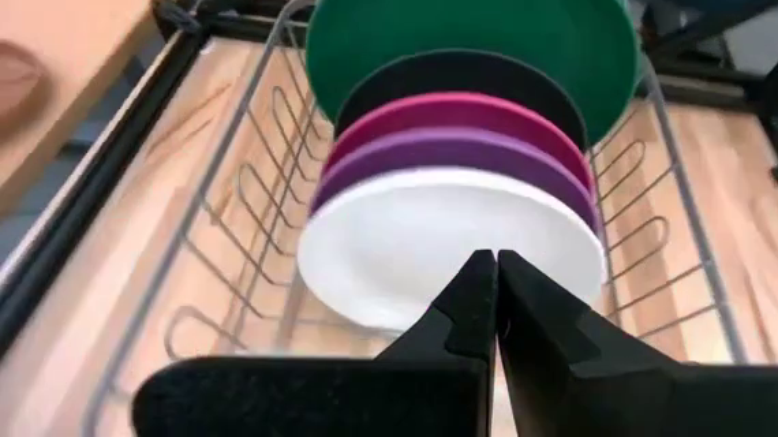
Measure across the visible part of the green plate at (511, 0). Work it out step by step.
Real size ≈ 21.8 cm
Opposite edges: (311, 22), (636, 48)
Size in pixels = √((636 - 311)² + (48 - 22)²) = 326 px
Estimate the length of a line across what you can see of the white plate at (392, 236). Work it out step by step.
Real size ≈ 16.6 cm
Opposite edges: (299, 265), (585, 223)
Size in pixels = √((585 - 299)² + (265 - 223)²) = 289 px
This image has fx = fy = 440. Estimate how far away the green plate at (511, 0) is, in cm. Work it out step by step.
Distance = focal length · real size / size in pixels = 440 · 21.8 / 326 = 29.4 cm
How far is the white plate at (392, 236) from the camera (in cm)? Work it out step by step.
Distance = focal length · real size / size in pixels = 440 · 16.6 / 289 = 25.3 cm
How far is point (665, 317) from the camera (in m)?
0.406
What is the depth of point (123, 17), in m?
0.554
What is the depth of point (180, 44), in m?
0.514
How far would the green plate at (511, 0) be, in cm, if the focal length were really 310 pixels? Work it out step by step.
Distance = focal length · real size / size in pixels = 310 · 21.8 / 326 = 20.7 cm
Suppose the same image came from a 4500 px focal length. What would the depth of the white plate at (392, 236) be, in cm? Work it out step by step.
Distance = focal length · real size / size in pixels = 4500 · 16.6 / 289 = 258.5 cm
